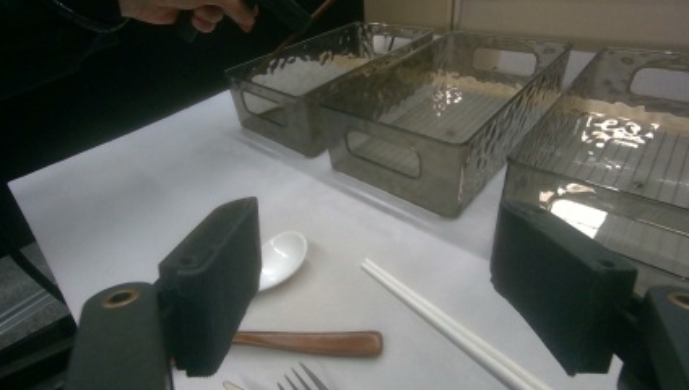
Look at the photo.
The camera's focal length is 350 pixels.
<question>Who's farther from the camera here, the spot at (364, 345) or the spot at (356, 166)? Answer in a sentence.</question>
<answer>The spot at (356, 166) is more distant.</answer>
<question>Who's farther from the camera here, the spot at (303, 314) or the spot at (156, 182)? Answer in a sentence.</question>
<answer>The spot at (156, 182) is more distant.</answer>
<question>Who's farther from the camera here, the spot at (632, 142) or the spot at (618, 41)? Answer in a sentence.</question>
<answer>The spot at (618, 41) is more distant.</answer>
